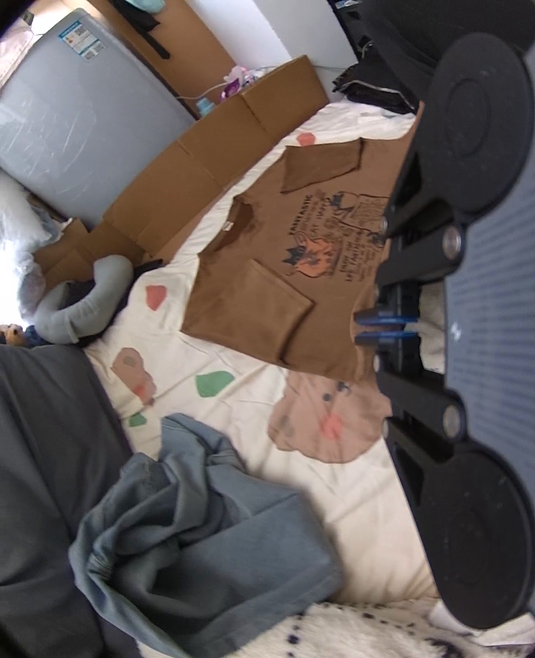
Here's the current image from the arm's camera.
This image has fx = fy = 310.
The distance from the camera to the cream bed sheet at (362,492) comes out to 0.321 metres.
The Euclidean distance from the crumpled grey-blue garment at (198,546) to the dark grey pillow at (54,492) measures 0.253 metres.
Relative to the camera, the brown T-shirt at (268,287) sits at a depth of 0.534 metres.
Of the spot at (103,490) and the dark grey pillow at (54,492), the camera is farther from the spot at (103,490).
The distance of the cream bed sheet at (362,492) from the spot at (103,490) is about 0.412 metres.
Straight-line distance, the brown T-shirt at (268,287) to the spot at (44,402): 0.480 metres.
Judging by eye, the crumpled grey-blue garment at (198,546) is 0.301 metres from the camera.
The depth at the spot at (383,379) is 0.098 metres.
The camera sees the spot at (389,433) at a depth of 0.090 metres.
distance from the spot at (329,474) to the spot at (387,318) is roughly 0.309 metres
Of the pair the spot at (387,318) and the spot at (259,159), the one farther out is the spot at (259,159).
